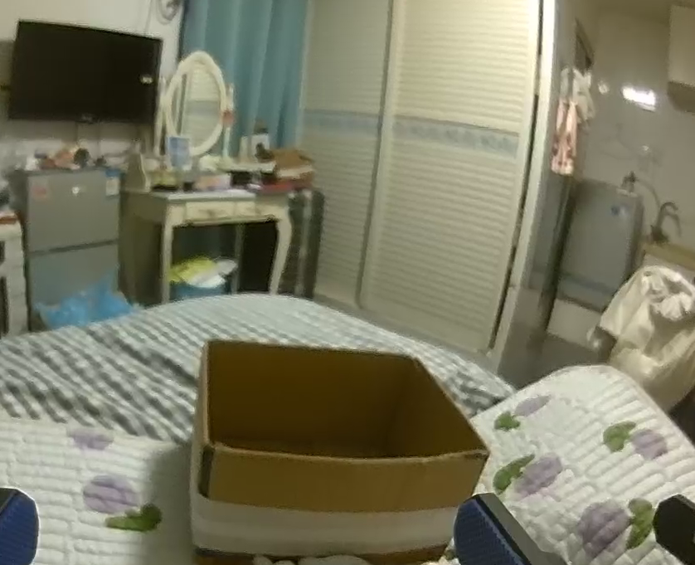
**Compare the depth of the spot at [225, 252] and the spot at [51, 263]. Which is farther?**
The spot at [225, 252]

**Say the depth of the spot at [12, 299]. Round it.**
Approximately 1.5 m

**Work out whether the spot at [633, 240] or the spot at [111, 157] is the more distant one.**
The spot at [633, 240]

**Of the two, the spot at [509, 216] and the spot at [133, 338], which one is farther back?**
The spot at [509, 216]

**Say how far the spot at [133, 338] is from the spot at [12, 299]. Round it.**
Approximately 1.2 m

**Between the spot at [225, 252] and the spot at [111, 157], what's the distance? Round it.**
Approximately 0.8 m

